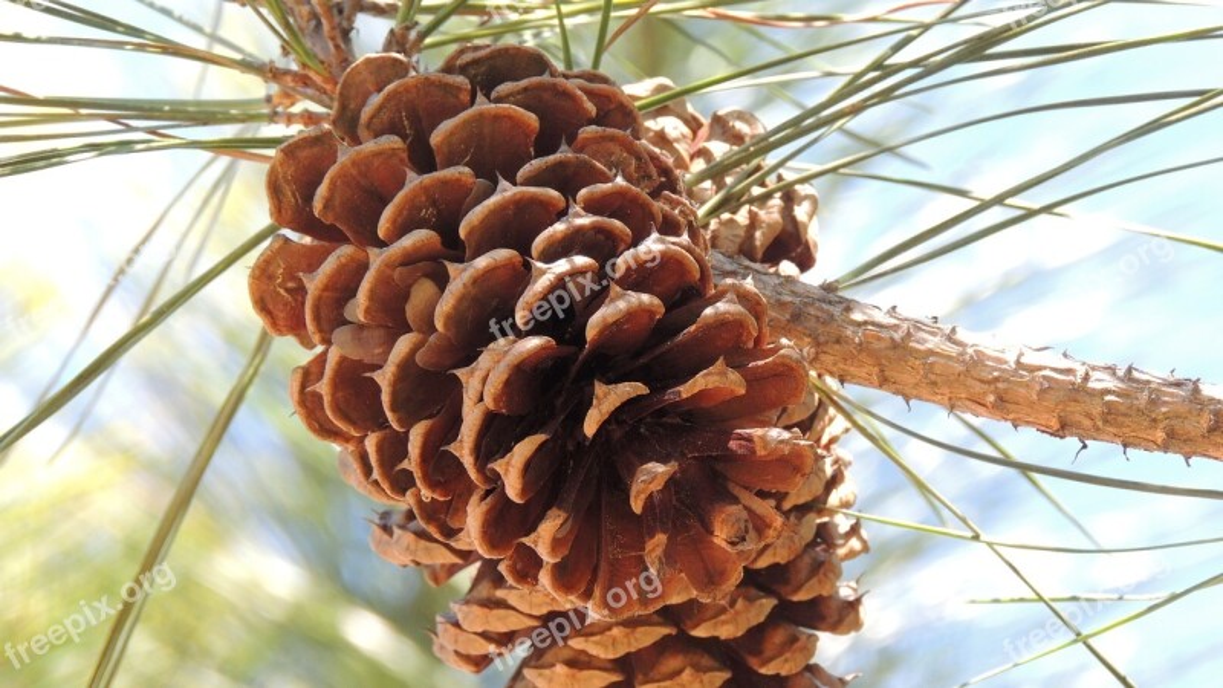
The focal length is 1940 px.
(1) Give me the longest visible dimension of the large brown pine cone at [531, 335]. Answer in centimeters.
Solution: Roughly 8.5 cm
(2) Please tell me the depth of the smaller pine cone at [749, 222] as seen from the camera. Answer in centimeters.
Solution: Roughly 30.4 cm
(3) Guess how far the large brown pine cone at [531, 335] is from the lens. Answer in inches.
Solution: Roughly 10.1 in
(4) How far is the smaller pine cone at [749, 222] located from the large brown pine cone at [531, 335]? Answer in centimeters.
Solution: Roughly 6.1 cm
